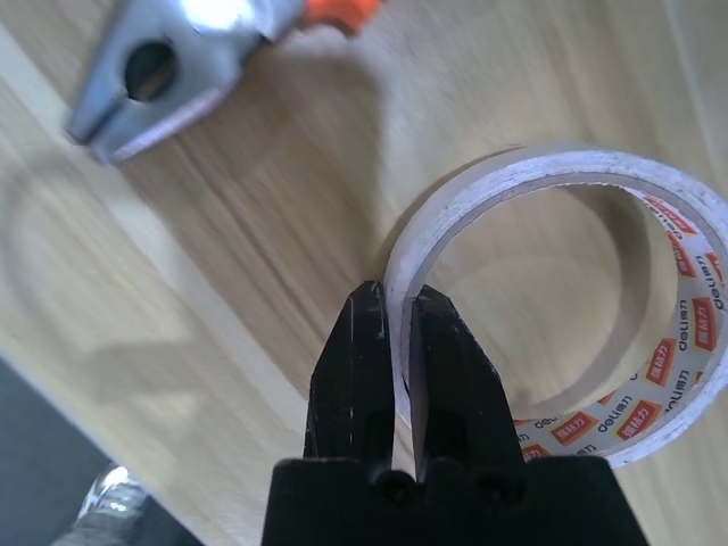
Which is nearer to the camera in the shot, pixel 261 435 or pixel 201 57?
pixel 201 57

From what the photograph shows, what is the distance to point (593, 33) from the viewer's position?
0.108 m

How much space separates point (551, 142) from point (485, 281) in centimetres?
3.9

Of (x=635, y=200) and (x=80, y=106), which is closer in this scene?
(x=80, y=106)

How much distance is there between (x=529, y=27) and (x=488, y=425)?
90 millimetres

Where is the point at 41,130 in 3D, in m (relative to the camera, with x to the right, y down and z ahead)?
(-0.068, -0.030, 0.095)

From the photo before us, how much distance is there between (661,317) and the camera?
135 millimetres

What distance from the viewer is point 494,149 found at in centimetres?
11.2

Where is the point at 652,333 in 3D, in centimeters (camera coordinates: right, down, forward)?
(8.8, 1.9, 13.6)

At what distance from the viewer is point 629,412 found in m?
0.131

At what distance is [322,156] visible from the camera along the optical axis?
0.348 feet

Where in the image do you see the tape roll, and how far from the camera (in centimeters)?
[546, 330], 12.9 centimeters

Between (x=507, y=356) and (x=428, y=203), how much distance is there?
0.171 ft

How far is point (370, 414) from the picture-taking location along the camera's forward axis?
7.7 centimetres

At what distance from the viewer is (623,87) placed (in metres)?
0.113

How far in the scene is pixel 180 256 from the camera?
10.7 cm

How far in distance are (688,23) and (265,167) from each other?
0.109 meters
